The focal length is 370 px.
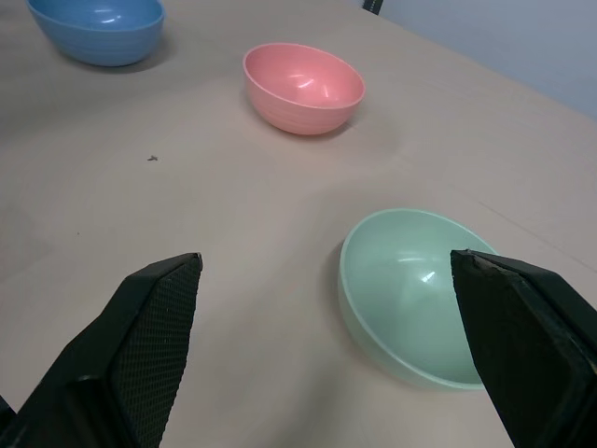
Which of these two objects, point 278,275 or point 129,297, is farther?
point 278,275

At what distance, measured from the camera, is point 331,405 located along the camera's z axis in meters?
0.21

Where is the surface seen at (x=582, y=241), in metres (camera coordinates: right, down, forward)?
(0.289, 0.018, 0.363)

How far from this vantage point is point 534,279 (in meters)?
0.07

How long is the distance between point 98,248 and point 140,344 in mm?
210

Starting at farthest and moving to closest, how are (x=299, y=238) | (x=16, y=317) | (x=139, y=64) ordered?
(x=139, y=64), (x=299, y=238), (x=16, y=317)

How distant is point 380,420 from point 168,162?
25.1cm

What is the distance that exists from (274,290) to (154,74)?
0.931 ft

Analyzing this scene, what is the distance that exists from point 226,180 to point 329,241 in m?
0.10

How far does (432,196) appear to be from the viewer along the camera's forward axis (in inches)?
14.14

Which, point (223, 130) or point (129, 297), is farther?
point (223, 130)

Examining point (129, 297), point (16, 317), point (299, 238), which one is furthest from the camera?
point (299, 238)

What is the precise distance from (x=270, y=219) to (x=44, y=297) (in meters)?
0.16

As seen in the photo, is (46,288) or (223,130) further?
(223,130)

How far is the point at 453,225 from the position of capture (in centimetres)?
27.5

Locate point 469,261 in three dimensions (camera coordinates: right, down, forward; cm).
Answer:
(4.3, 0.9, 9.0)

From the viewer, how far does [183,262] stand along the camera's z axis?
93 millimetres

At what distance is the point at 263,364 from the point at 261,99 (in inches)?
9.44

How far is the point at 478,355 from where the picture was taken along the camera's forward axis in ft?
0.28

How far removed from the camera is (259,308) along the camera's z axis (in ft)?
0.80

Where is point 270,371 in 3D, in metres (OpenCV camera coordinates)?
(-0.013, 0.088, 0.218)

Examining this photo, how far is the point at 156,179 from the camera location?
0.982 ft

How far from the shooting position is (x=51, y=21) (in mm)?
341
